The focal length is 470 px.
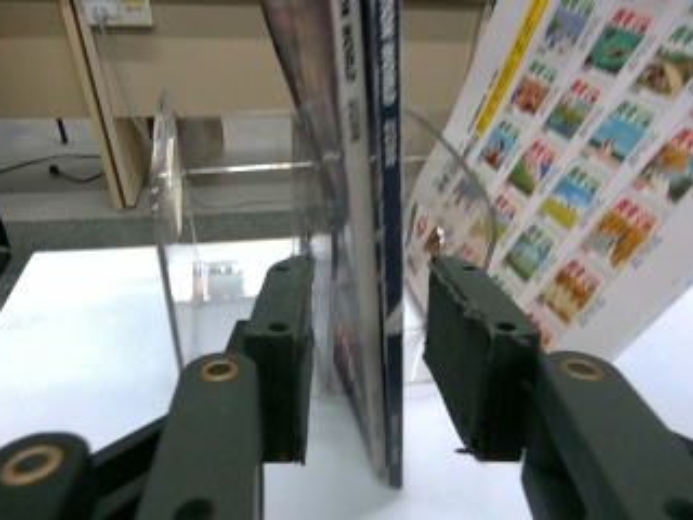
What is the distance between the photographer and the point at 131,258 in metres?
0.377

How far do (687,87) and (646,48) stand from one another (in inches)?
1.19

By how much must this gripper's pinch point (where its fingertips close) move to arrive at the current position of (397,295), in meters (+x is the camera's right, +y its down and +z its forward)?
(0.010, 0.005, 0.043)

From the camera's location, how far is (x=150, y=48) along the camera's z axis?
51.60 inches

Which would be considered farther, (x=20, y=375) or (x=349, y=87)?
(x=20, y=375)

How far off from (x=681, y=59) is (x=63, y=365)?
14.57 inches

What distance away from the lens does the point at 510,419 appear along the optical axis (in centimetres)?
7.8

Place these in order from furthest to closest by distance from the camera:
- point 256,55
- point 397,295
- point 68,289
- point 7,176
point 7,176, point 256,55, point 68,289, point 397,295

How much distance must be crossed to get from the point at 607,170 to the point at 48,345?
345 mm

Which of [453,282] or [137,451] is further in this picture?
[453,282]

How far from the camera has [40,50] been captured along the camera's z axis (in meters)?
1.261

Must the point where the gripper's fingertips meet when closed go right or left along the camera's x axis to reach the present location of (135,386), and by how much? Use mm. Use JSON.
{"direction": "left", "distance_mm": 136}

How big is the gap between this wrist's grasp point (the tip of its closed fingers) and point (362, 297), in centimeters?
5.0

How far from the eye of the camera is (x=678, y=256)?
0.662 feet

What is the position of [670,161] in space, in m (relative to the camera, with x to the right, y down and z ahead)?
(0.142, -0.043, 0.208)

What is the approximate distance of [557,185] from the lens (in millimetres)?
254

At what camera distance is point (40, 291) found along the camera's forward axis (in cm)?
33.7

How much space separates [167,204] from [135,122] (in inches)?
61.27

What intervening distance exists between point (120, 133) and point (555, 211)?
5.018 ft

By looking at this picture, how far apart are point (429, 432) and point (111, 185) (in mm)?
1560

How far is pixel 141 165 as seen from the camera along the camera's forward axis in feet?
5.520

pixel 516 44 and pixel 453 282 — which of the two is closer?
pixel 453 282

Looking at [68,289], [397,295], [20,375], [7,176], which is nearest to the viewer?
[397,295]

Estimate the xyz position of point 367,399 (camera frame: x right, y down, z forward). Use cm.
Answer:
(0.9, 6.1, 20.5)

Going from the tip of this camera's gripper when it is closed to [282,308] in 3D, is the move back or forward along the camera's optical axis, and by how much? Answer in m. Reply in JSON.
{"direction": "back", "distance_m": 0.032}

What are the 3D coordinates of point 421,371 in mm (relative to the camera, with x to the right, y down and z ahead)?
(47, 71, 300)

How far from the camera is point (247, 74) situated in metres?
1.397
